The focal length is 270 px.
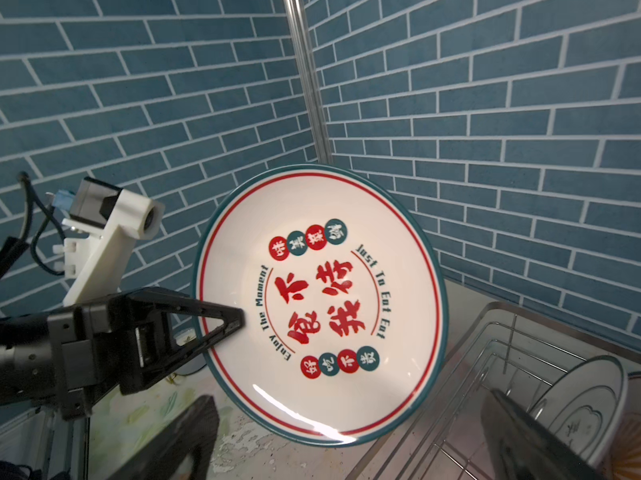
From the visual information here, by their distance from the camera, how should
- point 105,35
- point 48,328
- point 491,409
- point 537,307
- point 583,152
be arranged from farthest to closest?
point 105,35
point 537,307
point 583,152
point 48,328
point 491,409

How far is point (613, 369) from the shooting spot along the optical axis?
22.1 centimetres

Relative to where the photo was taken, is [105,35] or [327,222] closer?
[327,222]

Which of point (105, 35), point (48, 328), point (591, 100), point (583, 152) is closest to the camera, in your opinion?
point (48, 328)

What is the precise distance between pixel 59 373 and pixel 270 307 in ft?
0.41

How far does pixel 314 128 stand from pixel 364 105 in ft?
0.64

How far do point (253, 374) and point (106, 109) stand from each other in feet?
1.91

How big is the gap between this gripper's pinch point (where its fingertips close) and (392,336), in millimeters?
100

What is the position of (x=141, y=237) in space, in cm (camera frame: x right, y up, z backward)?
(-12.5, 0.1, -20.4)

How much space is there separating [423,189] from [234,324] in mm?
527

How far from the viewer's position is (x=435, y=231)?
628mm

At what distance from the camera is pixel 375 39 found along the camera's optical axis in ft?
1.86

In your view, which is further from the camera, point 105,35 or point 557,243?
point 105,35

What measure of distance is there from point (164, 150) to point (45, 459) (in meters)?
0.54

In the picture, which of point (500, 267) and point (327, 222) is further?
point (500, 267)

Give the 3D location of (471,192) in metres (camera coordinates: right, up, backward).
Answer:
(0.304, 0.089, -0.518)

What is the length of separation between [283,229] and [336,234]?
40mm

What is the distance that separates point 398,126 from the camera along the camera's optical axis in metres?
0.60

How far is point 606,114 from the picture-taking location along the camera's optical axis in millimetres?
328

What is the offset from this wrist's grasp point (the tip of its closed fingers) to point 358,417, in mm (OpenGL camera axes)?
(19, -62, -92)

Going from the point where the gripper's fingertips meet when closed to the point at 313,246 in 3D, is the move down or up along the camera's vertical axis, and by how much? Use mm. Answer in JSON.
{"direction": "up", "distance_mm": 49}

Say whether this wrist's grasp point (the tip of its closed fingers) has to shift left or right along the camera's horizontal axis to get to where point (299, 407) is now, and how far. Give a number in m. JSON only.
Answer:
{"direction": "left", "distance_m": 0.024}

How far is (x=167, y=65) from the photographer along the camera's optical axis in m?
0.59

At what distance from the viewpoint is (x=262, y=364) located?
21.9 cm

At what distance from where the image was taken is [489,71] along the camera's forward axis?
41.9 centimetres

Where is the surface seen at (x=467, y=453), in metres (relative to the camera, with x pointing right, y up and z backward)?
(0.193, -0.263, -0.328)

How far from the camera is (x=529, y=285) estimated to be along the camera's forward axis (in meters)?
0.49
